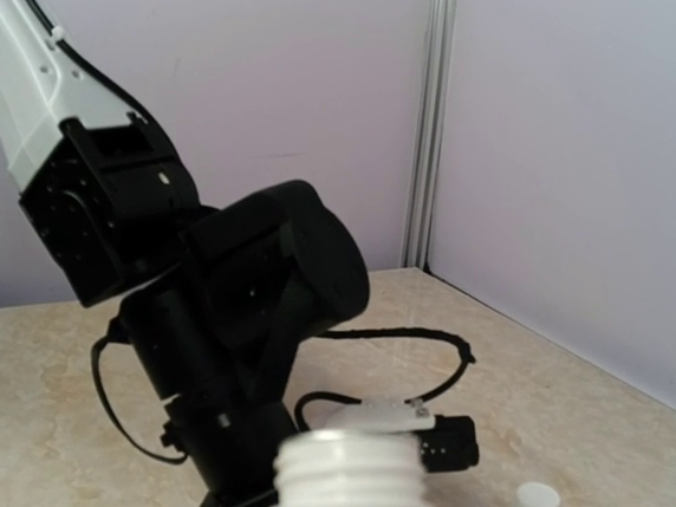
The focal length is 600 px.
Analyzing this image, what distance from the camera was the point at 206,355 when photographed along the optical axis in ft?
0.92

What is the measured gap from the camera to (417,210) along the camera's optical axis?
3.310ft

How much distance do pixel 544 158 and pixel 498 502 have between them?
0.49m

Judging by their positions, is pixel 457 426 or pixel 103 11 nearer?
pixel 457 426

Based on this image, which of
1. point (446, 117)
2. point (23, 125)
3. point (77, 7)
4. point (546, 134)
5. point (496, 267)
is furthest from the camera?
point (446, 117)

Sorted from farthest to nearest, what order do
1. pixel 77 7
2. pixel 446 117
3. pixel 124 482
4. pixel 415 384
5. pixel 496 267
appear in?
pixel 446 117
pixel 496 267
pixel 77 7
pixel 415 384
pixel 124 482

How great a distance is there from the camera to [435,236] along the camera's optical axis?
1.01 metres

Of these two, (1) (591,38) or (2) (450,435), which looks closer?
(2) (450,435)

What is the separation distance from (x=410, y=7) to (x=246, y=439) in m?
0.80

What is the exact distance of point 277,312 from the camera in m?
0.25

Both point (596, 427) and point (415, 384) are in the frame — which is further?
point (415, 384)

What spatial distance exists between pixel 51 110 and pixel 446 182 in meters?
0.77

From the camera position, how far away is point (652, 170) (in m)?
0.63

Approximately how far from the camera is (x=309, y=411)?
0.55 metres

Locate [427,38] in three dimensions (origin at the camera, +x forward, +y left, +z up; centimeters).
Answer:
(93.3, -14.3, 34.5)

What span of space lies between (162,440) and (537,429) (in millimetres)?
376

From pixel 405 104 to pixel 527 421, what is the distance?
57.2cm

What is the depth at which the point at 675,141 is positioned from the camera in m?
0.60

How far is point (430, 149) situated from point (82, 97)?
2.461 feet

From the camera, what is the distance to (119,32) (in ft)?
2.35

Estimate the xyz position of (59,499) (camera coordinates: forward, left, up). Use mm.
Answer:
(394, 202, -177)

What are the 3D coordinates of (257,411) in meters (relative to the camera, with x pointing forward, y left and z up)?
(0.285, 0.039, -0.076)

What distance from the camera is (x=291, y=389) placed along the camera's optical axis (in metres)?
0.58
